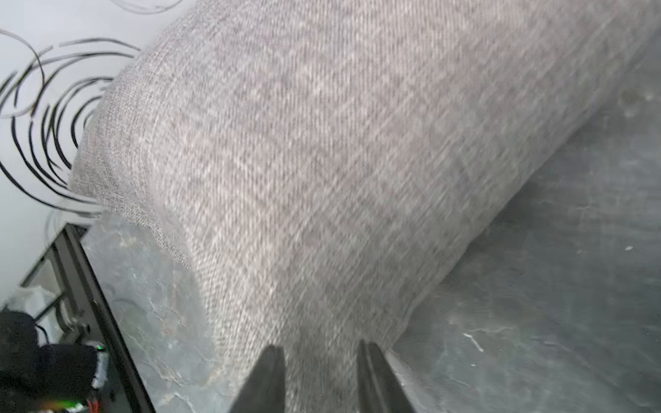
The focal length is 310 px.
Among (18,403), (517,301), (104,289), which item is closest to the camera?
(517,301)

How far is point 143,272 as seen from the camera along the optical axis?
43.1 centimetres

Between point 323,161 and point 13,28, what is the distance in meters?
0.583

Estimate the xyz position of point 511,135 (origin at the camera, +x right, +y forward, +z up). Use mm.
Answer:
(81, 138, 30)

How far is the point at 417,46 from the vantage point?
12.8 cm

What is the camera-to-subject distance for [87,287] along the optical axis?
462 mm

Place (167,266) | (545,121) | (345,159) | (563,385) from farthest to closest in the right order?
(167,266), (563,385), (545,121), (345,159)

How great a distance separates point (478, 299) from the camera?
9.73 inches

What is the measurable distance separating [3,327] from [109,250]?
208mm

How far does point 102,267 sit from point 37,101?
0.879 feet

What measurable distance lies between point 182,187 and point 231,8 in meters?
0.103

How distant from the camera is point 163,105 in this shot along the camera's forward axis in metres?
0.151

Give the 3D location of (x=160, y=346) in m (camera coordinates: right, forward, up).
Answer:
(-0.203, 0.367, -0.153)

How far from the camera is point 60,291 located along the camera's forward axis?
1.566 ft

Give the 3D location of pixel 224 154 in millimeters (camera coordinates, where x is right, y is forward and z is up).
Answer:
(-45, 126, 21)

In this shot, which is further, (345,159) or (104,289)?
(104,289)

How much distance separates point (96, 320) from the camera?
41.5 cm

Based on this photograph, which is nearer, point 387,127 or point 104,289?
point 387,127

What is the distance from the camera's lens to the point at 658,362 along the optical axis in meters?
0.197

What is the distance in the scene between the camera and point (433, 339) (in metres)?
0.251

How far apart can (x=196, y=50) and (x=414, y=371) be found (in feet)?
0.847

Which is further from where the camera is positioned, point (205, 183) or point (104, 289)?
point (104, 289)

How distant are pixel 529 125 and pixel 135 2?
0.632 m
